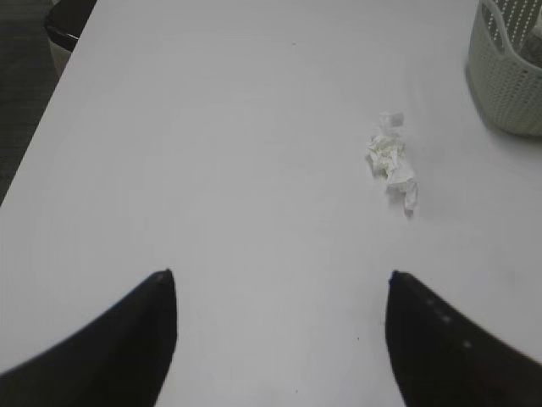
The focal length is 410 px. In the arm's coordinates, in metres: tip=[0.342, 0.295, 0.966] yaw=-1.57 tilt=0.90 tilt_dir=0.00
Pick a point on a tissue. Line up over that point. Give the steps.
Tissue: pixel (392, 158)
Going straight down, the gripper lands at: (278, 390)
Error right in the image ≈ 0.107 m
Error up in the image ≈ 0.194 m
Image right, in the arm's axes = (cos(yaw), sin(yaw)) = (cos(-1.57), sin(-1.57)) = (0.001, -1.000)
Image up, in the arm's axes = (-sin(yaw), cos(yaw)) = (1.000, 0.001)
Move = error right * image right + error up * image up = 0.107 * (0.001, -1.000) + 0.194 * (1.000, 0.001) = (0.194, -0.107) m
Goal = tip + move = (0.342, 0.295) + (0.194, -0.107) = (0.536, 0.188) m
Distance to move = sqrt(0.194^2 + (-0.107)^2) = 0.222 m
Lined up before moving (within 0.02 m)? 0.222 >= 0.02, so no
